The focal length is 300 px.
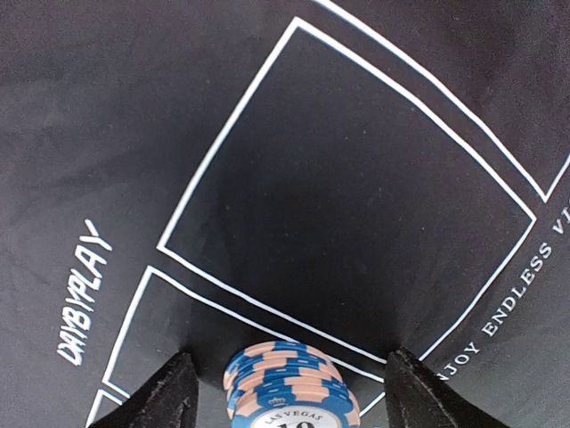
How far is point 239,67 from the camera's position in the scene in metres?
0.067

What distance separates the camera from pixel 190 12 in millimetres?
62

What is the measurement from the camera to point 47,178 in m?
0.074

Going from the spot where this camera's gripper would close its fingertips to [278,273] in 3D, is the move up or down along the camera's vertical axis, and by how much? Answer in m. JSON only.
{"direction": "up", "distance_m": 0.036}

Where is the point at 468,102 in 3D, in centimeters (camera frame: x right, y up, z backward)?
(4.9, 2.9, -6.7)

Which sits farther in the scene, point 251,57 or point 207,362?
point 207,362

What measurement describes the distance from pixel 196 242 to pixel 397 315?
0.063 metres

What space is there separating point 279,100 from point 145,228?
0.162 ft

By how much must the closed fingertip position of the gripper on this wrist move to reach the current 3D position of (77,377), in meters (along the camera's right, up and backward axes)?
(-0.093, -0.020, -0.004)

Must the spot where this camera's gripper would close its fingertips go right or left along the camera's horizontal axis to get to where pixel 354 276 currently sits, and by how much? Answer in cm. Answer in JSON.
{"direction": "right", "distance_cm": 1.7}

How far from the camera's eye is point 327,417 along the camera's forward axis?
0.074m

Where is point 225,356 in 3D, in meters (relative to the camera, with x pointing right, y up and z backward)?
(-0.020, -0.047, -0.090)

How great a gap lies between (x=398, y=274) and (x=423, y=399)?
0.036 meters

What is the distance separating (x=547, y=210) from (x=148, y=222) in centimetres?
12.6

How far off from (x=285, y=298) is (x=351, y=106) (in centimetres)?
5.4

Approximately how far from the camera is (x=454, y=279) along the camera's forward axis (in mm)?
83

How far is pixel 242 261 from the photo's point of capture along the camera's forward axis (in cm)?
8.0

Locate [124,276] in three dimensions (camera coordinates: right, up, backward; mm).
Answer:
(-50, -20, -82)

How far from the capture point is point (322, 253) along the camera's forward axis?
0.080 metres

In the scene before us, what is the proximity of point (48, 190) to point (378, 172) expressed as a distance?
3.88 inches

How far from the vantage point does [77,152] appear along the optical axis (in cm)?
7.2

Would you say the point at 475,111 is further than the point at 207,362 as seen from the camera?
No

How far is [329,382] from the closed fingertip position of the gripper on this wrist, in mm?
20

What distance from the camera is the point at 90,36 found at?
0.063m
